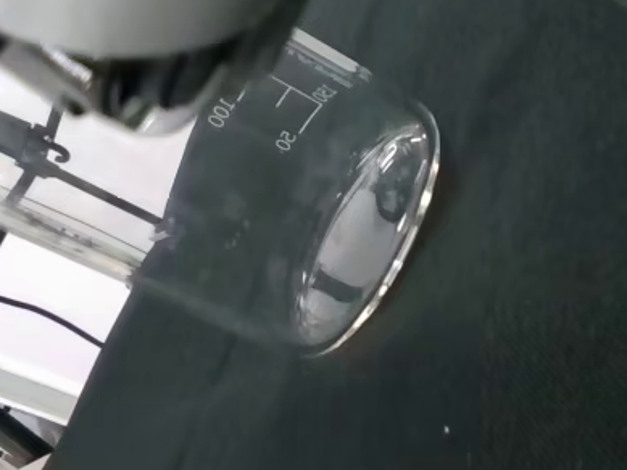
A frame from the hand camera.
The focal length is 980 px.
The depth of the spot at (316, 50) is 203 millimetres.
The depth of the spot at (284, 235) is 198 millimetres.
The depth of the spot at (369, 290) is 196 millimetres.
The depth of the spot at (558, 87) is 164 millimetres.
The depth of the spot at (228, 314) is 201 millimetres.
